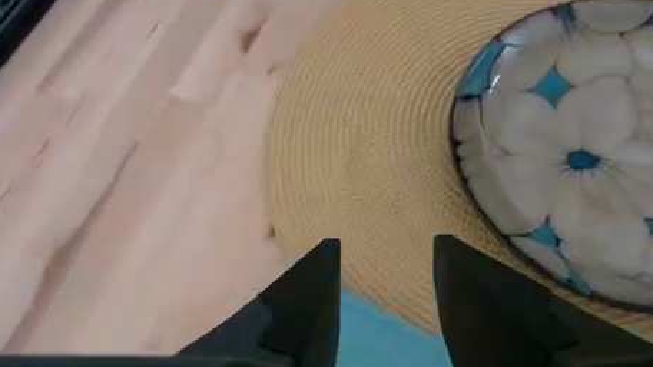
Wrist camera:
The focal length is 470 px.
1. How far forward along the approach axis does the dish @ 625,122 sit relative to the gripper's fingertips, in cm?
19.5
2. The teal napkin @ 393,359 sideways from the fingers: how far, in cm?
right: 1.6
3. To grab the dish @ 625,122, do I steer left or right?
right
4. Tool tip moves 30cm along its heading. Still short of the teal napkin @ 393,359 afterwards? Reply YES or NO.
NO.
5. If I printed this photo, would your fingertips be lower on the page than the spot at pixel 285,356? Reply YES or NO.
NO.
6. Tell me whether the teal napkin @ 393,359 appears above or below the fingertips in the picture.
Below.
